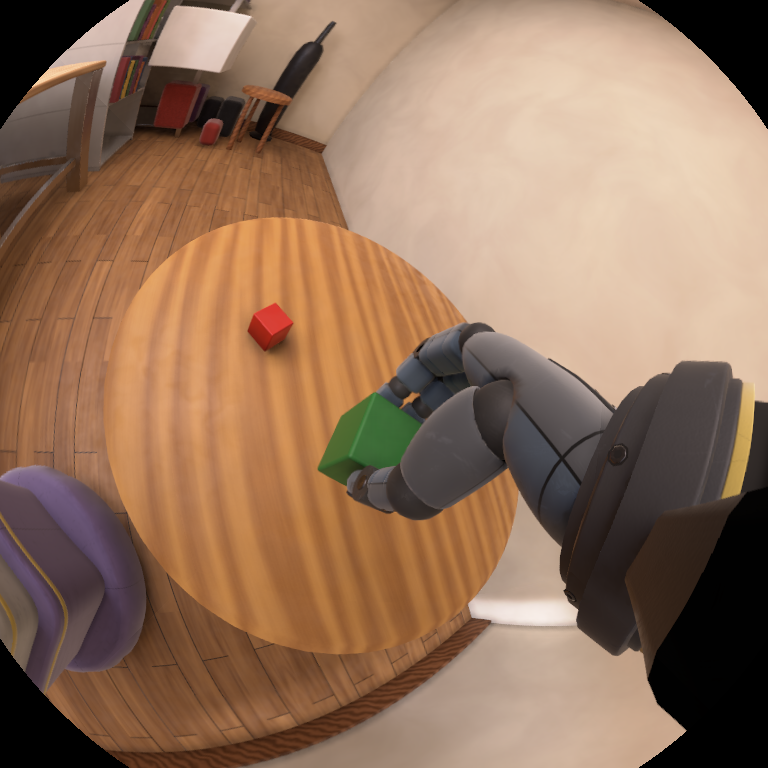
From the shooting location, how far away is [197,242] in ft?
1.162

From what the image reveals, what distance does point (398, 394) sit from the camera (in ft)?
0.515

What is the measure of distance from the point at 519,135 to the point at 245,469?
151.0 cm

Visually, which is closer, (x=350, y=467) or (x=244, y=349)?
(x=350, y=467)

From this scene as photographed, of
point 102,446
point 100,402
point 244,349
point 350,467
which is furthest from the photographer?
point 100,402

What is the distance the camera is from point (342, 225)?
1788 mm

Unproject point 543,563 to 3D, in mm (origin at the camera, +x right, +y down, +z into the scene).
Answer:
(614, 691, 788)

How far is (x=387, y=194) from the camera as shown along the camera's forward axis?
1.472m

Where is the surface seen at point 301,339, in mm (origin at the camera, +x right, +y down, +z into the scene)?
(-126, -68, 408)

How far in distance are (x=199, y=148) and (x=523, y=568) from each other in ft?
10.799

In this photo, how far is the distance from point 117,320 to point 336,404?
0.989 m

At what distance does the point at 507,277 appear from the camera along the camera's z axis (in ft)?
3.087

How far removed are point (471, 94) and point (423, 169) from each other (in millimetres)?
611

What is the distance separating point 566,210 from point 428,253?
692 mm

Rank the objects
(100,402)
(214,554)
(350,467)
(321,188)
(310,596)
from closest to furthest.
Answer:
(350,467) → (214,554) → (310,596) → (100,402) → (321,188)

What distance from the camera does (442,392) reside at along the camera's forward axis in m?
0.154

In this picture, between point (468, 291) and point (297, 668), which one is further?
point (468, 291)

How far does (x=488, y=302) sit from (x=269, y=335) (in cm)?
92.0

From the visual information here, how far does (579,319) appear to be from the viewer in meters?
0.741

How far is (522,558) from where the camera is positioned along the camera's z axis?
2.824ft

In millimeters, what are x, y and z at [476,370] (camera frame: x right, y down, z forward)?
(31, -4, 89)

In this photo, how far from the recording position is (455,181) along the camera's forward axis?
1081mm

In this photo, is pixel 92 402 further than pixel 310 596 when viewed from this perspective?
Yes
